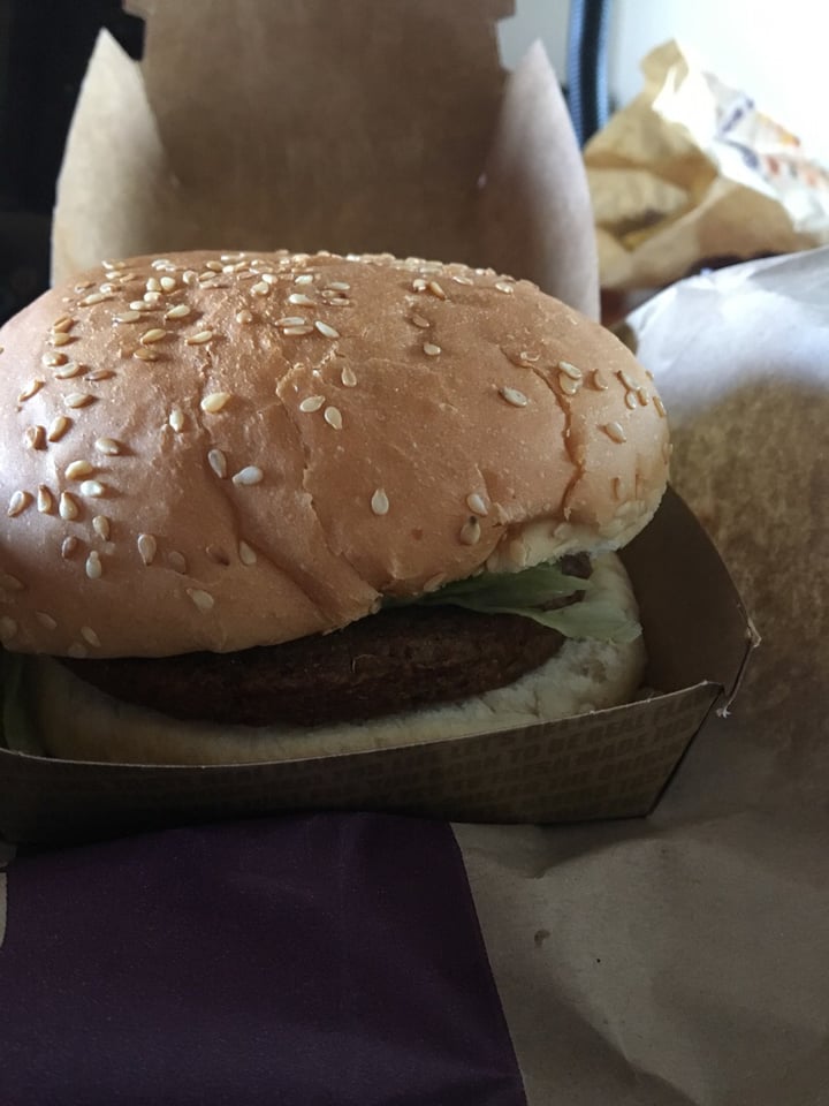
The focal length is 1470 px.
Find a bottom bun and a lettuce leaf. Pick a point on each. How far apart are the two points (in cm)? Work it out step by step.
Bottom bun: pixel (221, 743), depth ≈ 23.7 cm
Lettuce leaf: pixel (533, 600), depth ≈ 24.3 cm
Gap across the image ≈ 5.6 cm
Depth gap = 24.3 − 23.7 = 0.6 cm
Distance = √(gap across the image² + depth gap²) = √(5.6² + 0.6²) = 5.6 cm
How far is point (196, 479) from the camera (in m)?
0.22
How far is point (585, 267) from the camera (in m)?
0.31
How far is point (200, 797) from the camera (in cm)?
21.9
